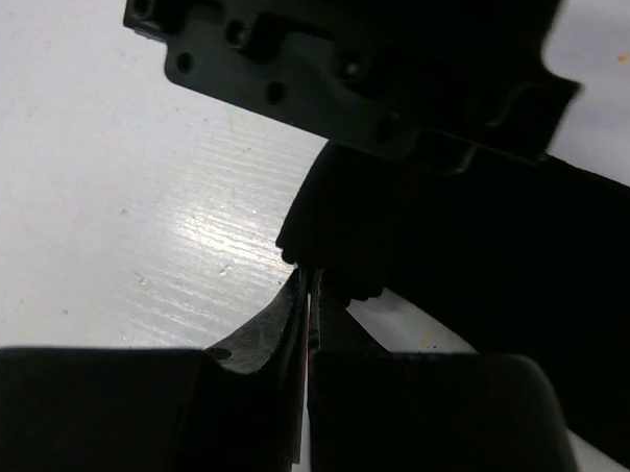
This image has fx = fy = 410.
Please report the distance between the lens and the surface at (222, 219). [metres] 0.176 metres.
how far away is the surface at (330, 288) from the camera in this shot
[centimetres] 12.1 centimetres.
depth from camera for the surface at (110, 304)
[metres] 0.173 metres.
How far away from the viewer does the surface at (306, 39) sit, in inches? 2.7 inches.
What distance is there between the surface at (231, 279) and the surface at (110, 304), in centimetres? 5.3 centimetres.
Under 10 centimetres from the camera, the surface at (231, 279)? Nope.
